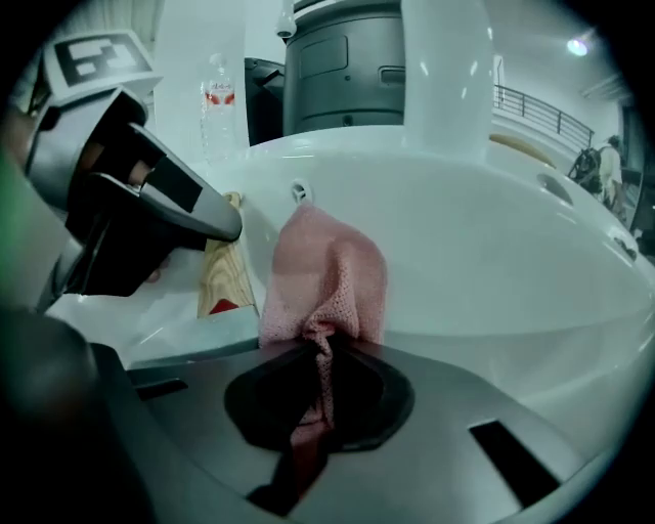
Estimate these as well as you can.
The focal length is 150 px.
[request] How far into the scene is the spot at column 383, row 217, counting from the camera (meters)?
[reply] Maybe 0.08 meters.
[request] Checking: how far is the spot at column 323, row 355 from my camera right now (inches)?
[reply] About 4 inches from the camera.
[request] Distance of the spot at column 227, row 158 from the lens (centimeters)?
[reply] Roughly 24 centimeters from the viewpoint.
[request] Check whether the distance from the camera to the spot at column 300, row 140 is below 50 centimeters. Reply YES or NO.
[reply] YES
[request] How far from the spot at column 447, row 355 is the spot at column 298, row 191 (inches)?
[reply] Roughly 6 inches in a straight line.
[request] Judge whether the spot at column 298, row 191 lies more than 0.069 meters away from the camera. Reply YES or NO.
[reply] YES
